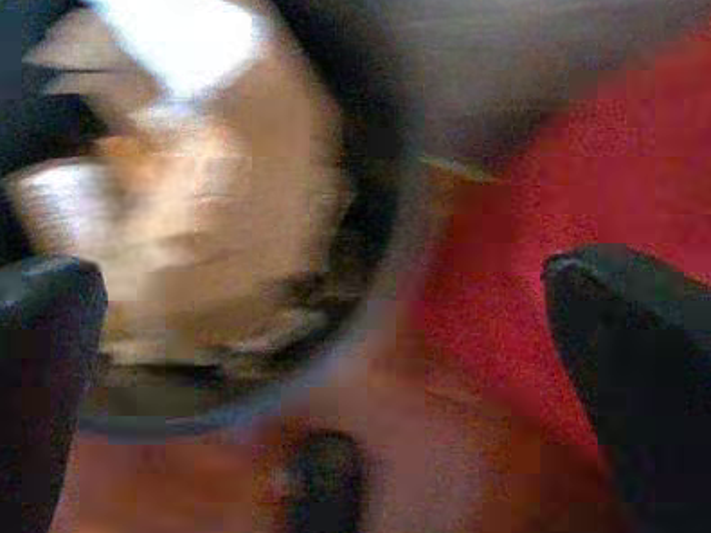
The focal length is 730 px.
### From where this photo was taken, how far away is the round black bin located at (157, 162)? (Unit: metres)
Maybe 0.503 m.

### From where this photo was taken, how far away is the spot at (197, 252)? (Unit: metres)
Maybe 0.477 m.

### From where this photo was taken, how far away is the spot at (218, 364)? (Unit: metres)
Maybe 0.476 m.

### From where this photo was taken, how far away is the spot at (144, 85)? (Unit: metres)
Maybe 0.496 m.

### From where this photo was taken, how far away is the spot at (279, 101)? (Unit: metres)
Maybe 0.482 m.

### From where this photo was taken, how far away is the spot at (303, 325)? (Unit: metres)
Maybe 0.463 m.

